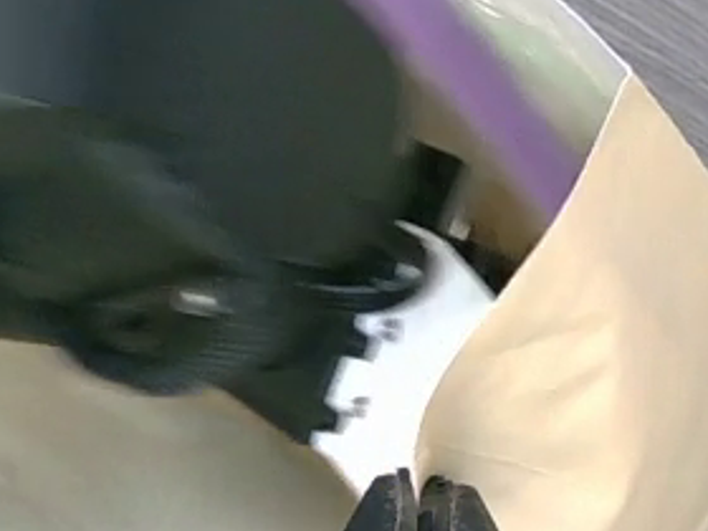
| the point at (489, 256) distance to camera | 23.6 centimeters. |
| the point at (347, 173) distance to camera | 14.5 centimeters. |
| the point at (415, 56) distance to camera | 15.8 centimeters. |
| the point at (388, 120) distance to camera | 15.2 centimeters. |
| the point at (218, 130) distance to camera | 12.9 centimeters. |
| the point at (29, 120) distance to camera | 12.0 centimeters. |
